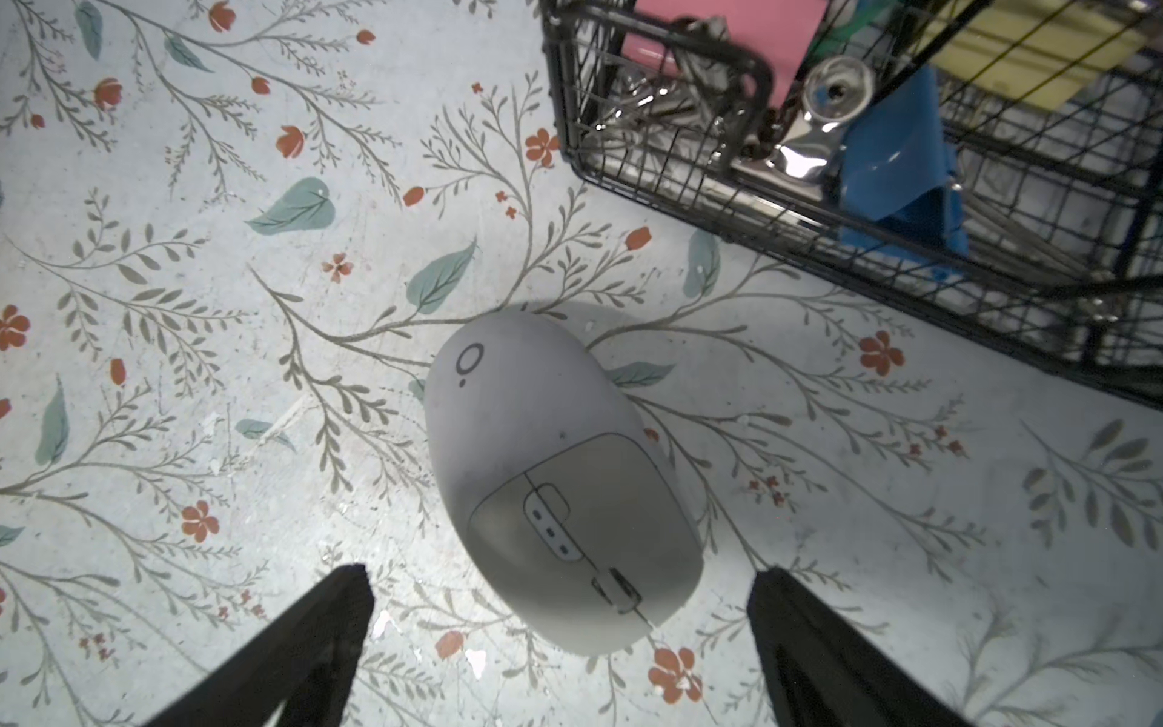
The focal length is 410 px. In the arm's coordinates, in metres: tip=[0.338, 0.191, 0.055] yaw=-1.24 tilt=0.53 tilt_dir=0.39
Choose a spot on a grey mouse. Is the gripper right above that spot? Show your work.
Grey mouse: pixel (561, 485)
Spot straight below the gripper: (568, 562)
Offset right in the picture ≈ -0.003 m
Offset up in the picture ≈ 0.020 m
Picture right, in the arm's axes = (cos(yaw), sin(yaw)) = (cos(-1.24), sin(-1.24)) = (0.325, -0.946)
Picture up, in the arm's axes = (-sin(yaw), cos(yaw)) = (0.946, 0.325)
Move = offset right × picture right + offset up × picture up = -0.003 × (0.325, -0.946) + 0.020 × (0.946, 0.325) = (0.018, 0.009) m
Target = tip + move = (0.338, 0.191) + (0.018, 0.009) = (0.356, 0.200) m
Length of the move = √(0.018² + 0.009²) = 0.02012 m
Lined up (within 0.02 m)? 0.02012 ≥ 0.02, so no
